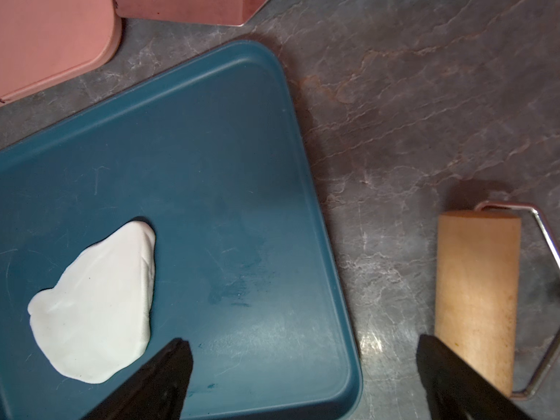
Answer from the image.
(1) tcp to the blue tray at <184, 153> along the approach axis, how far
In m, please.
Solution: About 0.135 m.
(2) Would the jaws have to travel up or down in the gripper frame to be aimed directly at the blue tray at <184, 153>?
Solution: Up.
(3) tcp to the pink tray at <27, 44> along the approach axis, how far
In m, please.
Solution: About 0.204 m.
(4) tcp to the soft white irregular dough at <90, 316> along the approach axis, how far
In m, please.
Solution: About 0.092 m.
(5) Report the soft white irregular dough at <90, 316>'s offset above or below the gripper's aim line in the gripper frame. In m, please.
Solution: Down 0.087 m.
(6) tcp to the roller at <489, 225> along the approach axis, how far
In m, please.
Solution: About 0.050 m.
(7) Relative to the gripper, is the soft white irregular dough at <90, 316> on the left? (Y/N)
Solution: Y.
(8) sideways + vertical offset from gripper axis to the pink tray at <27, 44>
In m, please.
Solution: Left 0.257 m; up 0.118 m.
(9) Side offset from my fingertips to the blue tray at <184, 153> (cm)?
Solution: Left 9.6 cm.
